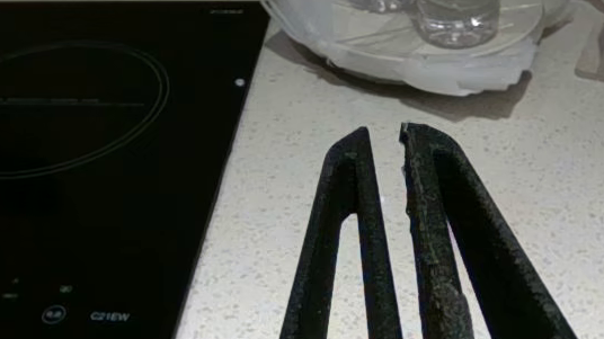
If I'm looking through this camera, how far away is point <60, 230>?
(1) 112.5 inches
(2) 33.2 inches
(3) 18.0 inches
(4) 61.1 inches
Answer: (3) 18.0 inches
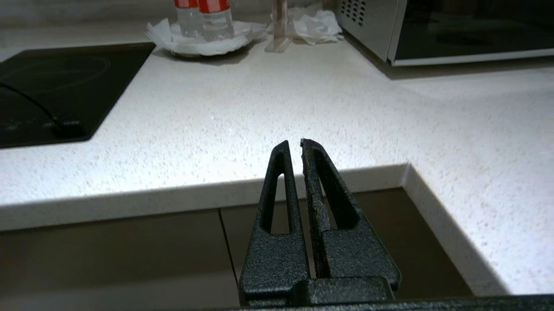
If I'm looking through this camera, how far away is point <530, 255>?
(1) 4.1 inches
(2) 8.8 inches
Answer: (2) 8.8 inches
